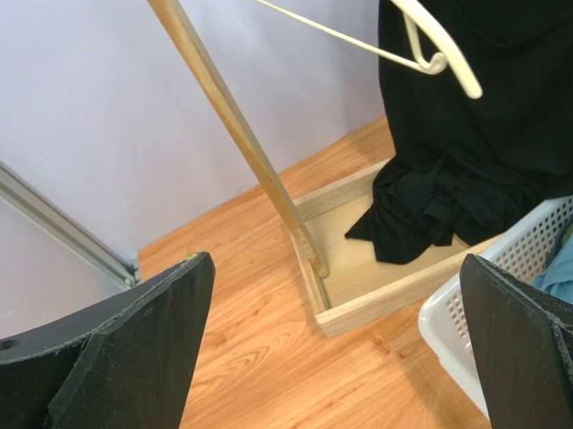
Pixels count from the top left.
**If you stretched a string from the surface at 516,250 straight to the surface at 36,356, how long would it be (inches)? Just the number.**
21.8

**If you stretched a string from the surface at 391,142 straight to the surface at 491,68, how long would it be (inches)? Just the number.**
12.7

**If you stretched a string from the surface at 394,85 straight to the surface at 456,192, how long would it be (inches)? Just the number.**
7.3

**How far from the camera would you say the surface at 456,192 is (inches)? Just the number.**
23.9

